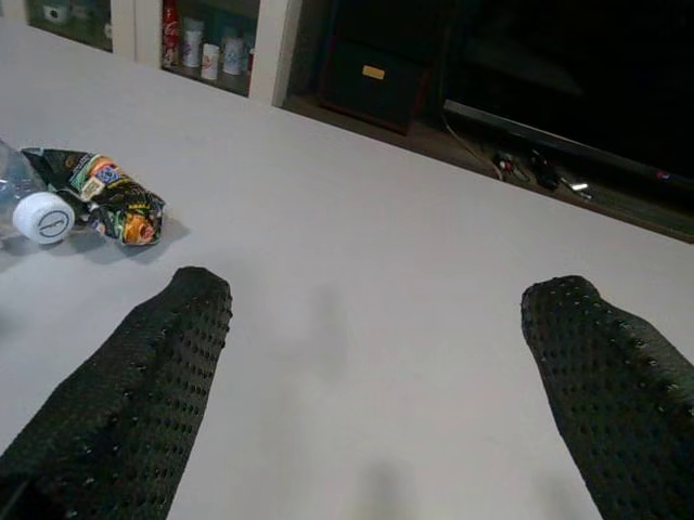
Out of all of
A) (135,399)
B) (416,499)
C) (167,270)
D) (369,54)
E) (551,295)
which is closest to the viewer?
(135,399)

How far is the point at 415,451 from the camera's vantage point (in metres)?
0.221

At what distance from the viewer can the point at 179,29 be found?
105.5 cm

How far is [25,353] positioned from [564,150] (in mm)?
1158

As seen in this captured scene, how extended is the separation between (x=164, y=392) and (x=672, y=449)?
0.074m

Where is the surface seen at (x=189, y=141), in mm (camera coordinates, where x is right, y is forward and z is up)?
(-165, 463, 120)

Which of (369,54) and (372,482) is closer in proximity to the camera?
(372,482)

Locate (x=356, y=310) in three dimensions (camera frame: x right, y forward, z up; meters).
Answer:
(0.008, 0.302, -0.038)

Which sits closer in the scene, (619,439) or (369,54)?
(619,439)

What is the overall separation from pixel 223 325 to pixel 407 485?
15.3cm

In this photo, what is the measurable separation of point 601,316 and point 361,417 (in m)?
0.173

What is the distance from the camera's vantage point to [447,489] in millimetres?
208

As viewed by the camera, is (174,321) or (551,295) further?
(551,295)

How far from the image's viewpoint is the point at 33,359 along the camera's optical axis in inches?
8.32

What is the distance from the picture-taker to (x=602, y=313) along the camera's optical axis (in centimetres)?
7.9

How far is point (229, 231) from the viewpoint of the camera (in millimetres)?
341

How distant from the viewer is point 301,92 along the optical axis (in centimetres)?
110.3

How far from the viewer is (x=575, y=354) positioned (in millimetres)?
83

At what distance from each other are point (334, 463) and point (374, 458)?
20 mm

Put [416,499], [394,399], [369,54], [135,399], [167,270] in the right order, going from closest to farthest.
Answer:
[135,399] → [416,499] → [394,399] → [167,270] → [369,54]

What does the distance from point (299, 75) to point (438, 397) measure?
1.034 meters

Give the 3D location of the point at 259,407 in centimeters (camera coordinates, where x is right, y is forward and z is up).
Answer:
(-4.3, 22.0, -7.7)

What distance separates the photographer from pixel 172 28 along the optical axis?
104.1 cm
